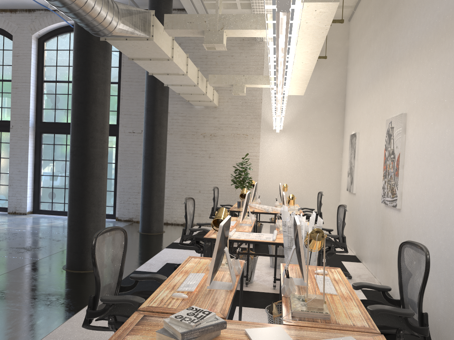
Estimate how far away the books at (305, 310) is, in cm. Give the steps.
Edges: (290, 305), (327, 308)
Real size ≈ 23.0 cm
Size in the image = √((327 − 290)² + (308 − 305)²) = 37 px
Focal length ≈ 390 px
Distance from the camera = focal length × real size / size in the image = 390 × 23.0 / 37 = 242.4 cm
